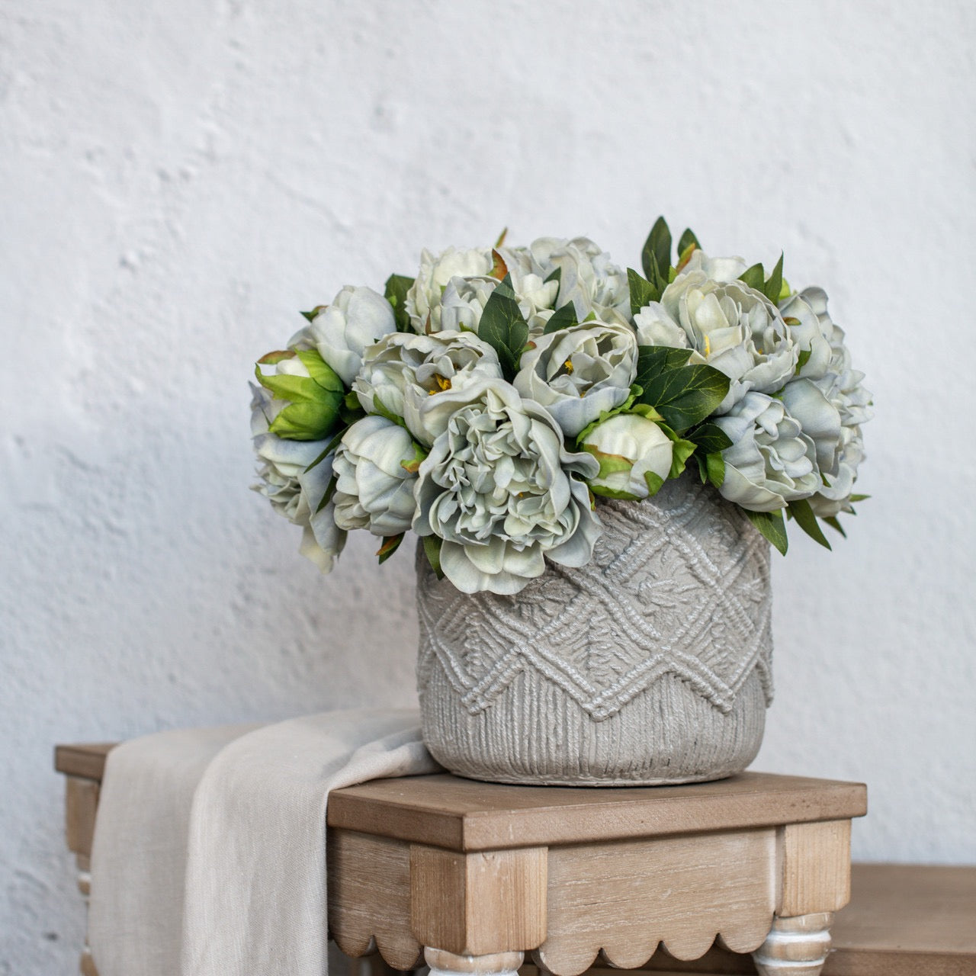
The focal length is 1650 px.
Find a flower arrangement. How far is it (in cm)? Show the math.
Position in the image: (554, 403)
Opposite edges: (252, 432), (862, 379)
Apparent span = sqrt((862 - 252)^2 + (432 - 379)^2) = 612 px
True span: about 33.9 cm
Distance from the camera = focal length * true span / apparent span = 1650 * 33.9 / 612 = 91.4 cm
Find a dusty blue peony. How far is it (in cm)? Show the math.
Position in the image: (505, 493)
Opposite edges: (481, 382), (522, 586)
Apparent span = sqrt((522 - 481)^2 + (586 - 382)^2) = 208 px
True span: about 11.0 cm
Distance from the camera = focal length * true span / apparent span = 1650 * 11.0 / 208 = 87.3 cm
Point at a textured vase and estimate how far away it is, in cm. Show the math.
Position in the image: (610, 656)
Opposite edges: (425, 723), (768, 595)
Apparent span = sqrt((768 - 425)^2 + (723 - 595)^2) = 366 px
True span: about 20.7 cm
Distance from the camera = focal length * true span / apparent span = 1650 * 20.7 / 366 = 93.3 cm
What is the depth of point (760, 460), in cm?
90.9
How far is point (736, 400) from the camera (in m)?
0.907
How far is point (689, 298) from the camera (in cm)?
92.6
